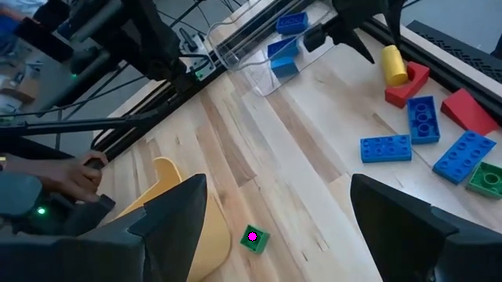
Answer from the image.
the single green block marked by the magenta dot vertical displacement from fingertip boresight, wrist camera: Down by 8.6 in
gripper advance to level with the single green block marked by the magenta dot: 8.6 in
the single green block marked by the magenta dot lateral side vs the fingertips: Left
